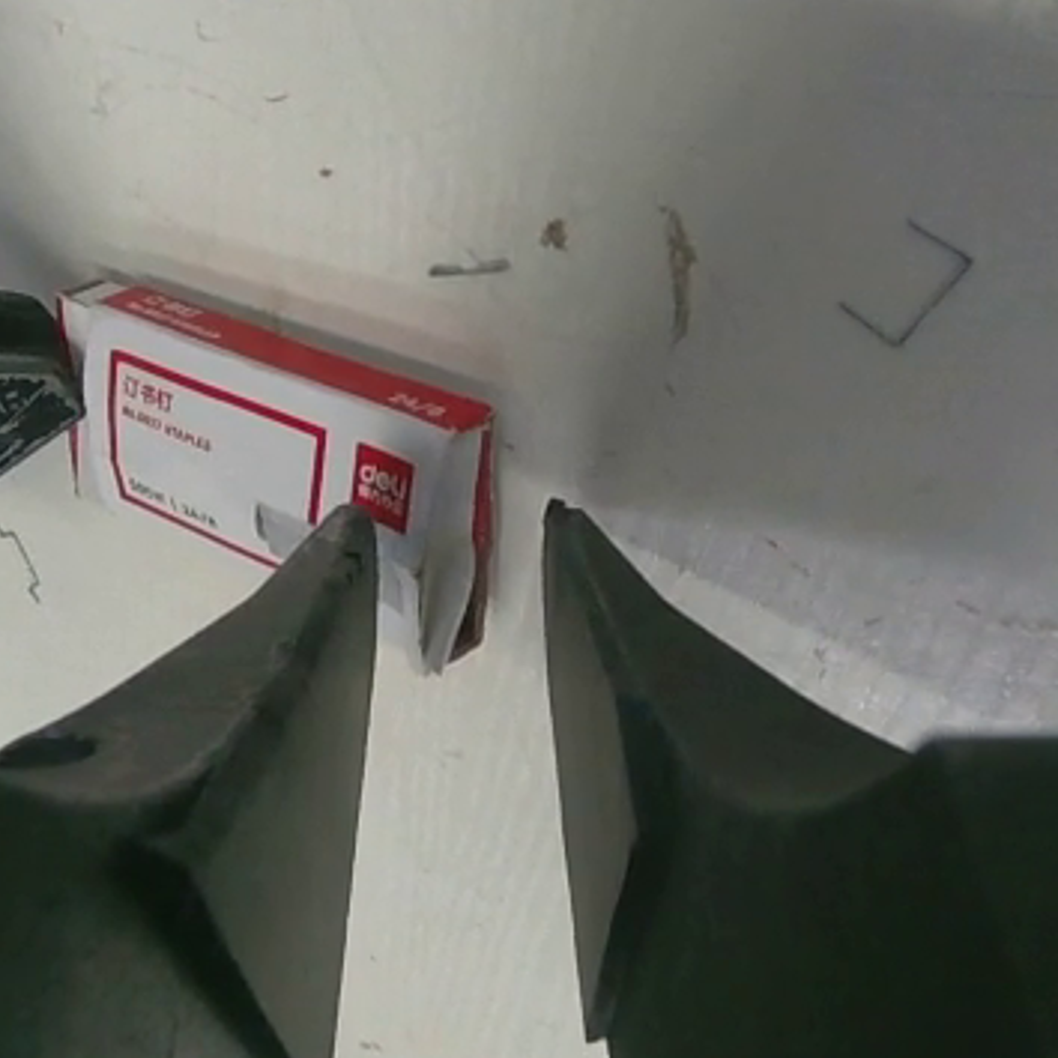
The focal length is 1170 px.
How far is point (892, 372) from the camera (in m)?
0.125
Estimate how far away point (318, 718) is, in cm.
9.4
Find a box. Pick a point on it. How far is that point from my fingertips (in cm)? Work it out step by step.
Where the fingertips would meet: at (459, 532), depth ≈ 14.9 cm
Box: at (231, 428), depth ≈ 16.8 cm
Forward = object depth − fingertip depth = 16.8 − 14.9 = 1.9 cm
Right of the fingertips ≈ -3.3 cm
Down from the fingertips ≈ -1.3 cm
Straight-line distance = √(forward² + right² + down²) = √(1.9² + (-3.3)² + (-1.3)²) = 4.0 cm
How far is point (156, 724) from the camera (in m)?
0.080
